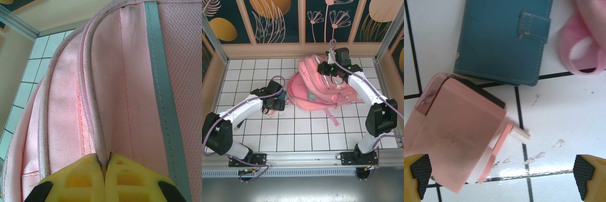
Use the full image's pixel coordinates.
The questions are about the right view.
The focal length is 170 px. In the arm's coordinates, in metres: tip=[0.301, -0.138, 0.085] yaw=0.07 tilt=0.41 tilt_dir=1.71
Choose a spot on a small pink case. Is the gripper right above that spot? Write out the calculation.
Small pink case: at (452, 134)
Spot straight below the gripper: (503, 133)
Offset right in the image ~ -0.036 m
Offset up in the image ~ 0.010 m
Image right, in the arm's axes = (cos(yaw), sin(yaw)) = (cos(0.07), sin(0.07)) = (0.998, 0.070)
Image up, in the arm's axes = (-sin(yaw), cos(yaw)) = (-0.070, 0.998)
Move = offset right * image right + offset up * image up = -0.036 * (0.998, 0.070) + 0.010 * (-0.070, 0.998) = (-0.037, 0.007) m
New position = tip + move = (0.301, -0.138) + (-0.037, 0.007) = (0.264, -0.131) m
Distance to move = sqrt((-0.037)**2 + 0.007**2) = 0.038 m
Lined up (within 0.02 m)? 0.038 >= 0.02, so no
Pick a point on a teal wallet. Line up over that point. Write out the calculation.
Teal wallet: at (502, 40)
Spot straight below the gripper: (503, 133)
Offset right in the image ~ -0.001 m
Offset up in the image ~ 0.085 m
Image right, in the arm's axes = (cos(yaw), sin(yaw)) = (cos(0.07), sin(0.07)) = (0.998, 0.070)
Image up, in the arm's axes = (-sin(yaw), cos(yaw)) = (-0.070, 0.998)
Move = offset right * image right + offset up * image up = -0.001 * (0.998, 0.070) + 0.085 * (-0.070, 0.998) = (-0.007, 0.085) m
New position = tip + move = (0.301, -0.138) + (-0.007, 0.085) = (0.294, -0.053) m
Distance to move = sqrt((-0.007)**2 + 0.085**2) = 0.085 m
Lined up to begin with (within 0.02 m)? 0.085 >= 0.02, so no
